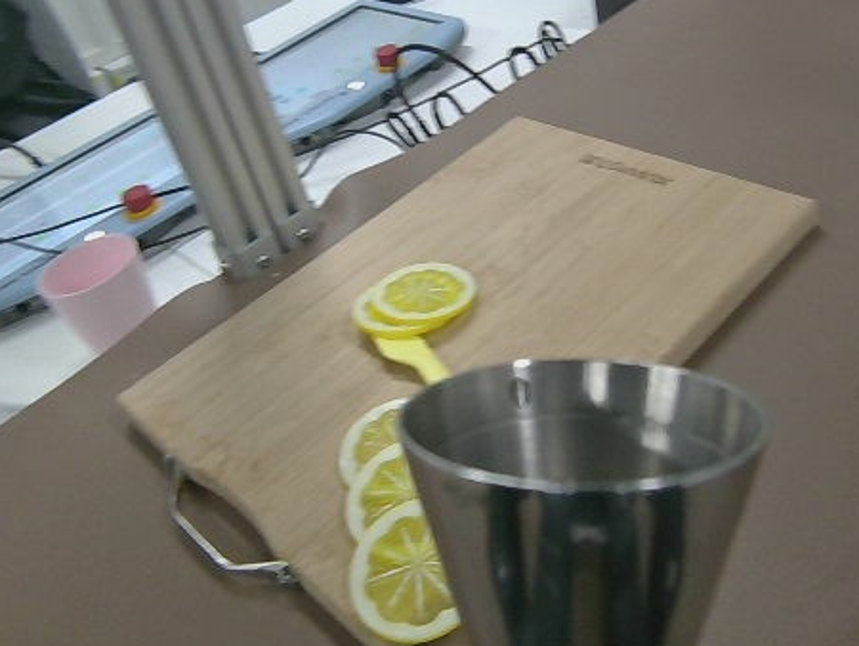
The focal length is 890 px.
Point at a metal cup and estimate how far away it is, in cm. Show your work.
Location: (598, 585)
Opposite edges: (432, 530), (733, 530)
Apparent size = 733 - 432 = 301 px
Real size ≈ 5.0 cm
Distance = focal length × real size / apparent size = 890 × 5.0 / 301 = 14.8 cm
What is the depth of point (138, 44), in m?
0.493
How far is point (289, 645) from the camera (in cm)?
36.5
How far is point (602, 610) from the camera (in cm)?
13.7
